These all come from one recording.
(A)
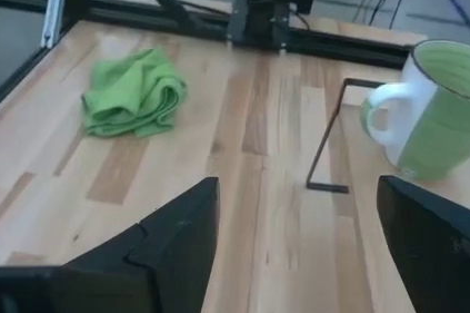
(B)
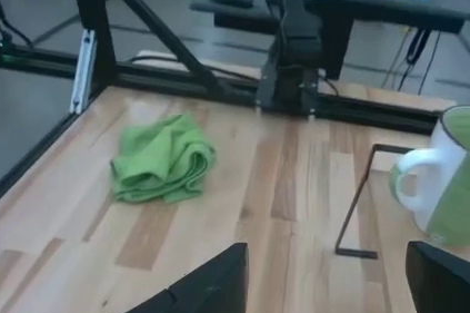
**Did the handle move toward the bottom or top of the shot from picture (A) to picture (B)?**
bottom

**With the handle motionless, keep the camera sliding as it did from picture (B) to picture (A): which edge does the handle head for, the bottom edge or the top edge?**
the top edge

